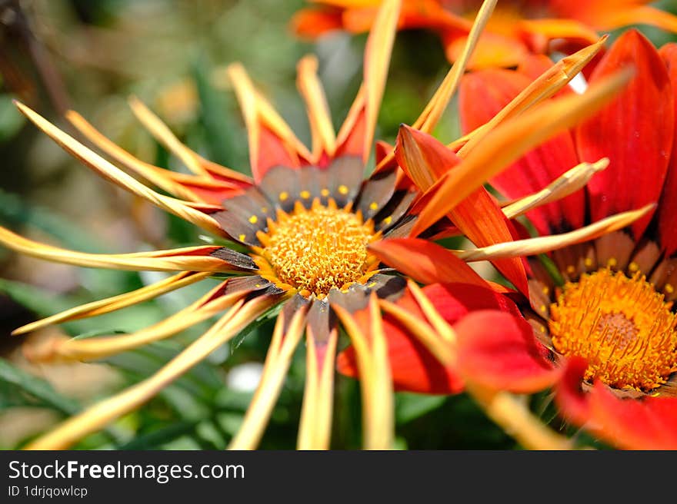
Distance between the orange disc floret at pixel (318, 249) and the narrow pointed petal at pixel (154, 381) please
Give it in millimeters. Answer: approx 40 mm
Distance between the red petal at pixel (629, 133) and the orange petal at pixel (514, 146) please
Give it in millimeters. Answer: approx 46 mm
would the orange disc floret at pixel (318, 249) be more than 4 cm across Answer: No
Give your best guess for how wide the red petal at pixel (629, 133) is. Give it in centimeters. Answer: Roughly 1.4 cm.
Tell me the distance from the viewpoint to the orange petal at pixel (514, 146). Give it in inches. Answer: Maybe 4.9 in.
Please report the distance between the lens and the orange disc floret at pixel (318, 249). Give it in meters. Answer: That's 0.162 m.
